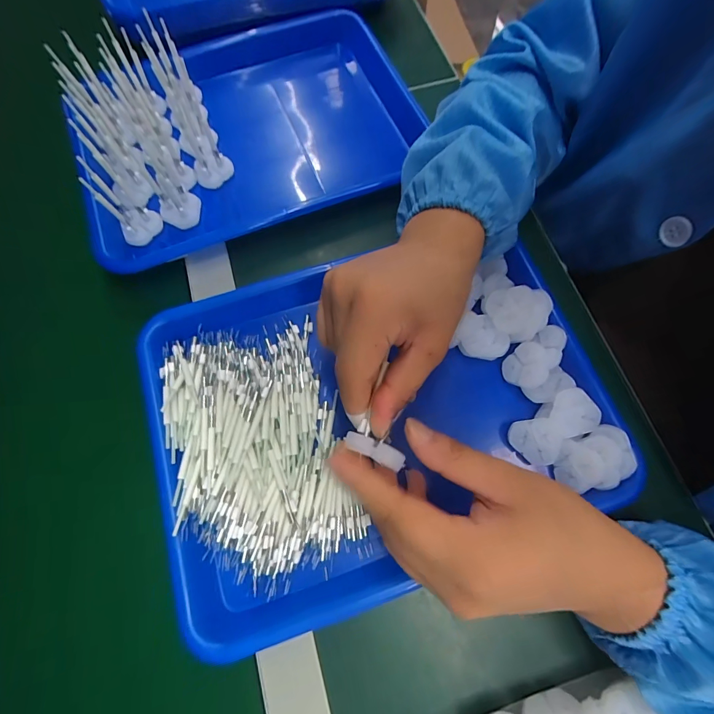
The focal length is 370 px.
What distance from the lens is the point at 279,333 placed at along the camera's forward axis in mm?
314

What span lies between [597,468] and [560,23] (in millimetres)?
328

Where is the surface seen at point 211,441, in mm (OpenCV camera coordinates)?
(-105, 61, 264)

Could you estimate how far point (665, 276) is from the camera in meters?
0.278

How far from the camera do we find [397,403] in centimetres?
21.8

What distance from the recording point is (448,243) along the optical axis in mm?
237

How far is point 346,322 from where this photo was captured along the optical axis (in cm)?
20.4

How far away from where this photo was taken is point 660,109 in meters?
0.234

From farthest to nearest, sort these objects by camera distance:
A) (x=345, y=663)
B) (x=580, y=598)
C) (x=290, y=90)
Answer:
(x=290, y=90), (x=345, y=663), (x=580, y=598)

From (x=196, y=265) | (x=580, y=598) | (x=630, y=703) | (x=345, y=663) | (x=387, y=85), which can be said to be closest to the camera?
(x=580, y=598)

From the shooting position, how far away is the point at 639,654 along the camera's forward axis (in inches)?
7.70

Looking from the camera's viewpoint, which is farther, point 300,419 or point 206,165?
point 206,165

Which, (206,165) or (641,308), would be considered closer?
(641,308)

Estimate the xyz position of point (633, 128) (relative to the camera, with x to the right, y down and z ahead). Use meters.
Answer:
(0.190, -0.157, 0.253)

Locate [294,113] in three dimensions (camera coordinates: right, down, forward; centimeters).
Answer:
(-6.9, -26.9, 40.6)

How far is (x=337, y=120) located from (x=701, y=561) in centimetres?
48.2

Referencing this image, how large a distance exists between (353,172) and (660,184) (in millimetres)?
255

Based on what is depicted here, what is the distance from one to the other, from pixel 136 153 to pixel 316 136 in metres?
0.182

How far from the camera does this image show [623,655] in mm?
203

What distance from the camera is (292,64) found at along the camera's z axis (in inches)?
16.91

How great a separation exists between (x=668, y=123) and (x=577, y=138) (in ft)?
0.248

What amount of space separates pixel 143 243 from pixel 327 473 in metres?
0.273
